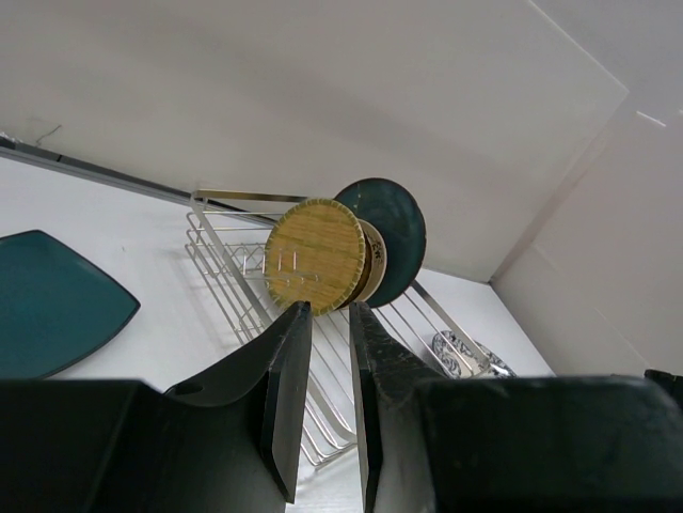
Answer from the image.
point <194, 130> distance from viewpoint	0.70 meters
point <112, 243> distance from viewpoint	0.58 meters
point <156, 199> distance from viewpoint	0.70 meters
point <247, 227> distance from viewpoint	0.77 meters
point <453, 283> distance from viewpoint	1.02 meters
point <333, 72> distance from viewpoint	0.70 meters
point <512, 406> observed depth	0.03 meters
